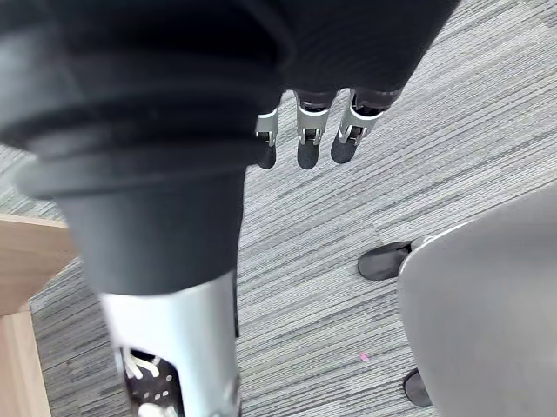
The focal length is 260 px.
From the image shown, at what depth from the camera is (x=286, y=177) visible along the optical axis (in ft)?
2.153

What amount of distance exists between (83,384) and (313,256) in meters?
0.781

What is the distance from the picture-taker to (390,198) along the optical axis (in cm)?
57.5

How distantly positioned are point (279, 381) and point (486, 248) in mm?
572

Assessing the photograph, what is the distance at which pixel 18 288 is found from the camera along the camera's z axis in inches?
28.06

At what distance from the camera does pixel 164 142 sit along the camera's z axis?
42 millimetres

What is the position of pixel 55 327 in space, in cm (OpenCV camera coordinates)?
(-69.4, 34.7, 82.8)

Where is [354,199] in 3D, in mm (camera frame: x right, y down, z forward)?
(189, -45, 598)

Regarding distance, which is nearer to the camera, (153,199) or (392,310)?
(153,199)

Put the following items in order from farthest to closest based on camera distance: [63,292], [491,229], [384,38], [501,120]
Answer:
[63,292], [501,120], [491,229], [384,38]

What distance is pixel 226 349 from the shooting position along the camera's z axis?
0.061 m

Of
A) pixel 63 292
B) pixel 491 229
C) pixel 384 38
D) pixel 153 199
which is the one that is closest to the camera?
pixel 153 199

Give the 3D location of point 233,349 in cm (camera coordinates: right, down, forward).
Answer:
(-0.9, 3.3, 6.5)

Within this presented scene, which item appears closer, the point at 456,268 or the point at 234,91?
the point at 234,91

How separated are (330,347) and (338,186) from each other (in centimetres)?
36.6

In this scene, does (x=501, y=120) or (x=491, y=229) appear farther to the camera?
(x=501, y=120)

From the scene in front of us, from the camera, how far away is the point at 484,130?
0.534 metres

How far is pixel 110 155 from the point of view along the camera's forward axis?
4.0 centimetres

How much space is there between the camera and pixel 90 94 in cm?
3.6

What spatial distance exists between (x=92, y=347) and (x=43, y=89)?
38.46 inches

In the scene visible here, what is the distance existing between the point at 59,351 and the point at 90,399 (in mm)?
187

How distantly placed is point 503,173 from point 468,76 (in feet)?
0.722

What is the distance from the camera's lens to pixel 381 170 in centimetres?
58.5
